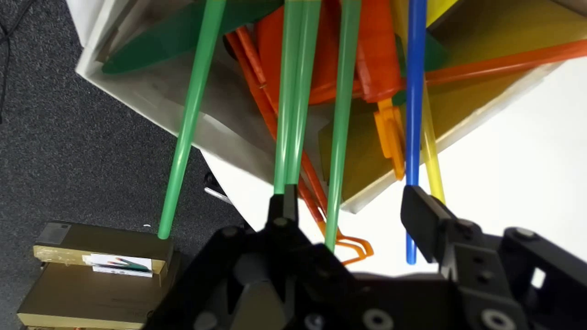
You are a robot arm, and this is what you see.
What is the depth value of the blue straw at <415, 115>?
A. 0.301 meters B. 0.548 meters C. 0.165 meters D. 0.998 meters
C
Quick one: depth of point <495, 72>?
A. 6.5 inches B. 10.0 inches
A
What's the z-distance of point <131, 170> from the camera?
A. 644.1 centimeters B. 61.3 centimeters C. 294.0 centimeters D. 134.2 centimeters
D
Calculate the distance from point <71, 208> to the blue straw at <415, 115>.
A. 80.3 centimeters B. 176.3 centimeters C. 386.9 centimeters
B
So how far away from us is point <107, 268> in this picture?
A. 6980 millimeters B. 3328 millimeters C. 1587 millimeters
C
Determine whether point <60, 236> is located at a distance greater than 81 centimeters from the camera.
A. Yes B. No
A
